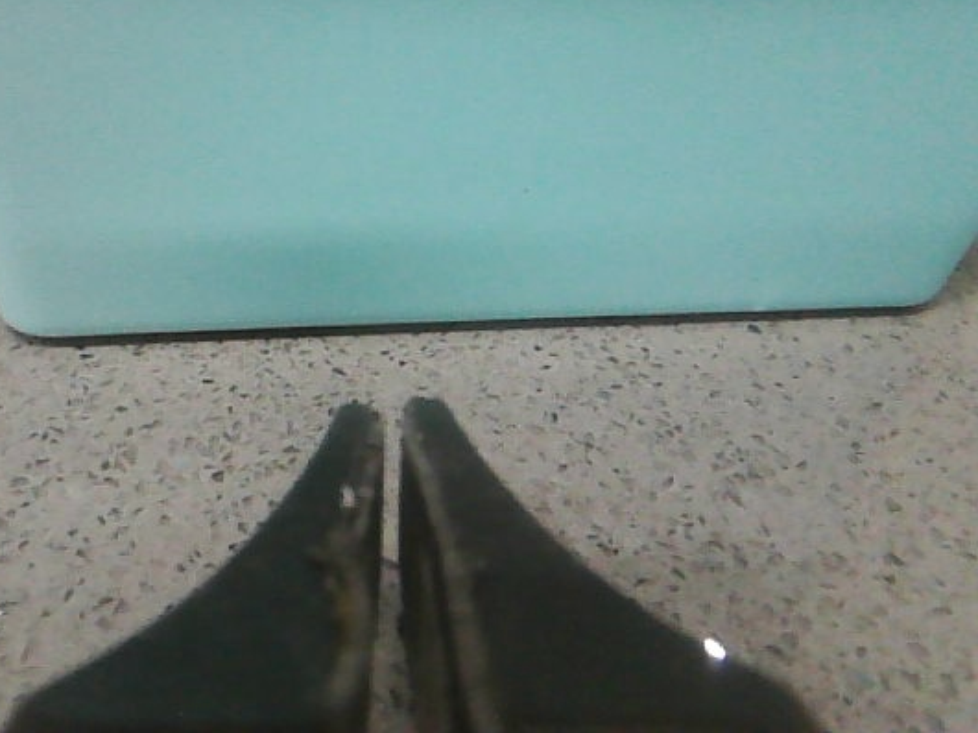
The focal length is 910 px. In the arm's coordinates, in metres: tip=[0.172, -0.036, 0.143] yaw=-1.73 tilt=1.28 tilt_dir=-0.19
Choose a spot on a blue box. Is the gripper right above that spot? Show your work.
Blue box: at (427, 89)
Spot straight below the gripper: (353, 670)
Offset right in the picture ≈ 0.004 m
Offset up in the picture ≈ 0.074 m
Picture right, in the arm's axes = (cos(yaw), sin(yaw)) = (cos(-1.73), sin(-1.73)) = (-0.159, -0.987)
Picture up, in the arm's axes = (-sin(yaw), cos(yaw)) = (0.987, -0.159)
Move = offset right × picture right + offset up × picture up = 0.004 × (-0.159, -0.987) + 0.074 × (0.987, -0.159) = (0.072, -0.016) m
New position = tip + move = (0.172, -0.036) + (0.072, -0.016) = (0.244, -0.052) m
Distance to move = √(0.072² + (-0.016)²) = 0.074 m
Lined up (within 0.02 m)? 0.074 ≥ 0.02, so no
